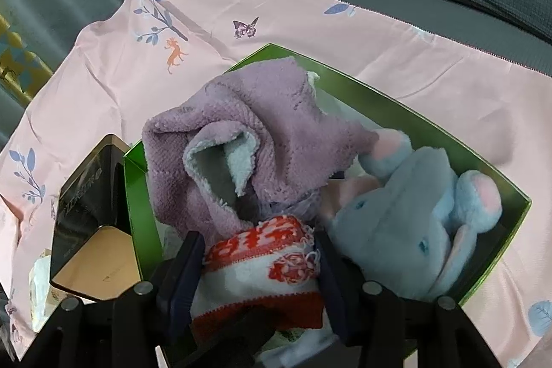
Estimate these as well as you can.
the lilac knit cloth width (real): 10.9 centimetres
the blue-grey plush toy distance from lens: 8.4 centimetres
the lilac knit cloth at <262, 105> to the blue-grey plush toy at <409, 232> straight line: 9.6 centimetres
